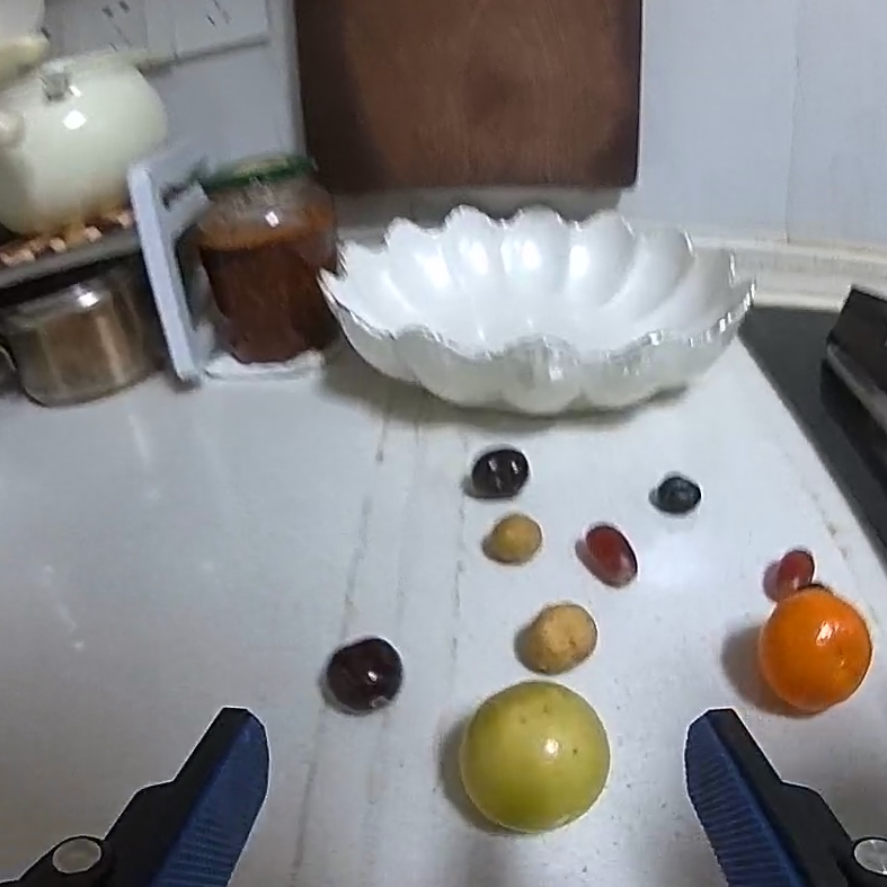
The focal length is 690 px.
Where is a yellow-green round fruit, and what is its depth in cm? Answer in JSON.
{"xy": [537, 744], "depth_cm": 19.4}
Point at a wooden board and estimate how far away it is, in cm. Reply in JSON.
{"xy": [424, 78], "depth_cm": 44.6}
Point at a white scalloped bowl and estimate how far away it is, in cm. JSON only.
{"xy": [537, 311], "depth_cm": 50.9}
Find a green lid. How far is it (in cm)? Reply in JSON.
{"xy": [286, 163], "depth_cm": 39.7}
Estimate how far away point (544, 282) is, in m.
0.532
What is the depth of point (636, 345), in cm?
32.7
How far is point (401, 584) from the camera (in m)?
0.304
